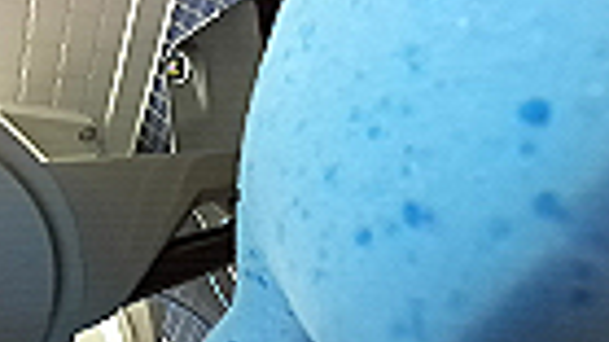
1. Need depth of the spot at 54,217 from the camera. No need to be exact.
About 5 inches.
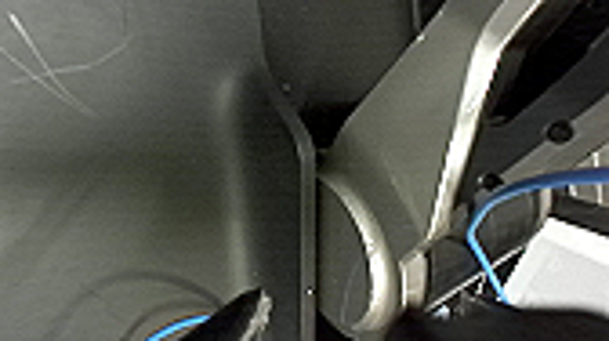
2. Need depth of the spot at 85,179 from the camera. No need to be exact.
About 6 inches.
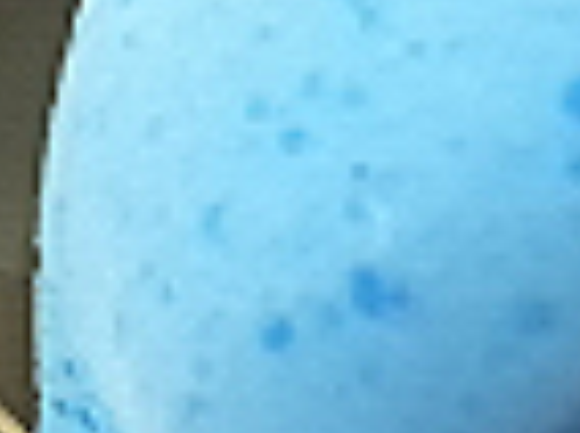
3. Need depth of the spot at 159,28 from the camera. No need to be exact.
About 3 inches.
